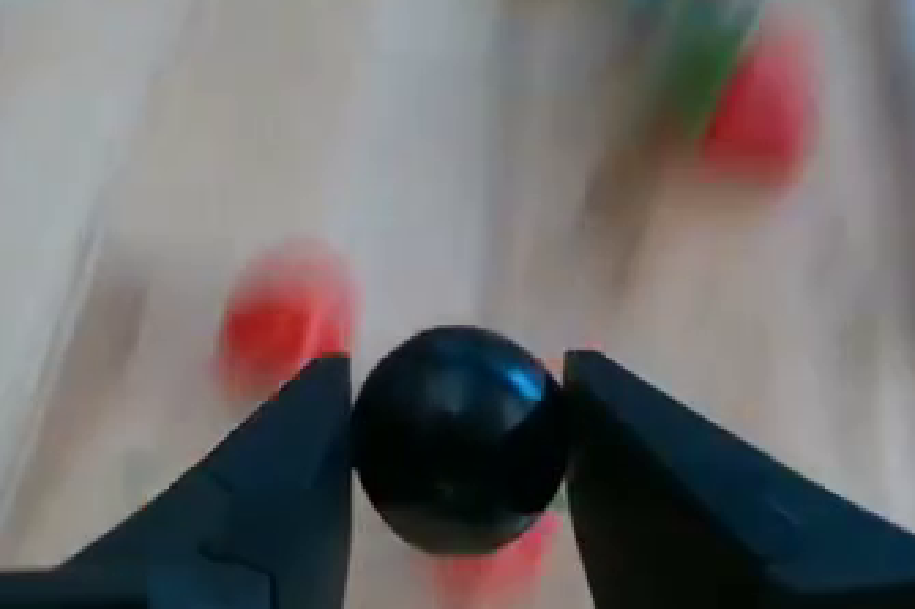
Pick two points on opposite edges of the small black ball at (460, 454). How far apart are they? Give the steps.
Physical size: about 2.5 cm
Edges: (460, 326), (460, 553)
Apparent size = 553 - 326 = 227 px
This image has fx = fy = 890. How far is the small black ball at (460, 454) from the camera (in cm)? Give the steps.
Depth = focal length * physical size / apparent size = 890 * 2.5 / 227 = 9.8 cm
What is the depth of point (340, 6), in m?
0.236
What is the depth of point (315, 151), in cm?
21.1
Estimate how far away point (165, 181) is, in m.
0.202
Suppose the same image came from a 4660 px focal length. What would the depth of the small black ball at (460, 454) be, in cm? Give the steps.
Depth = focal length * physical size / apparent size = 4660 * 2.5 / 227 = 51.3 cm
